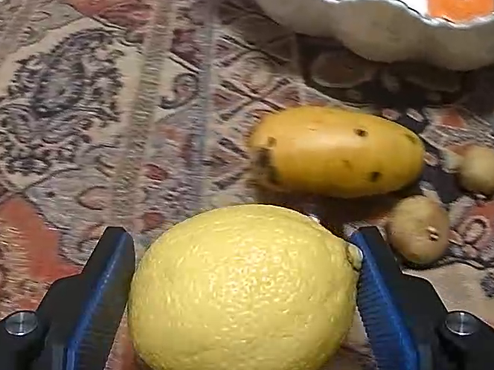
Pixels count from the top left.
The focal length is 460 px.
Does the yellow lemon fail to be nearer the lens than the mango? no
Does the mango fail to be farther from the camera than the yellow lemon? no
If the photo were rotated 180 degrees, which side of the mango would the yellow lemon be on, left or right? right
Sweeping the mango away from the yellow lemon means moving it which way in the image, right or left? right
If the hand sits mid-frame, which side of it, left or right, has more room to spare because of the white scalloped bowl at x=394, y=41? left
